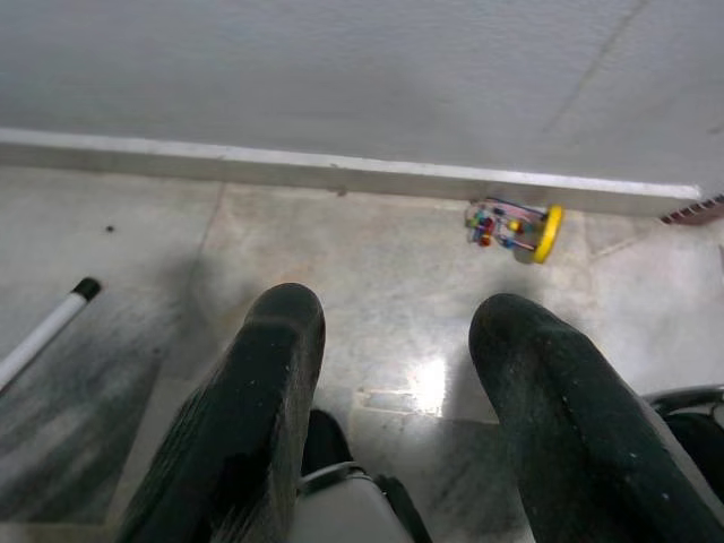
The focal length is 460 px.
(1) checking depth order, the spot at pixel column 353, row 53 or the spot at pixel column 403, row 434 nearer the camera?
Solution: The spot at pixel column 353, row 53.
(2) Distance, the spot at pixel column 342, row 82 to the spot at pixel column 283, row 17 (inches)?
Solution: Around 3 inches.
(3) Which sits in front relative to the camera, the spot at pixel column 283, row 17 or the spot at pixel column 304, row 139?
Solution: The spot at pixel column 283, row 17.
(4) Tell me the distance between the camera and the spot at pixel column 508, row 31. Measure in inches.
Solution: Around 14 inches.
